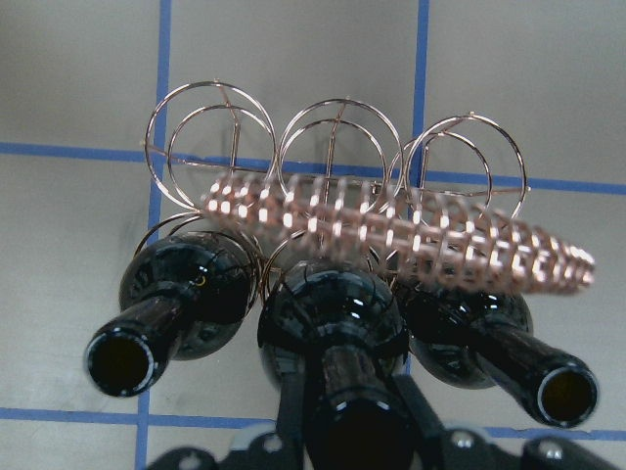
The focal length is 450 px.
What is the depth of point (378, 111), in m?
0.410
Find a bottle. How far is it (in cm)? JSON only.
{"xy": [188, 288], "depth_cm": 21.9}
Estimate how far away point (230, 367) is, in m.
0.412
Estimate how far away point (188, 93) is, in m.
0.408
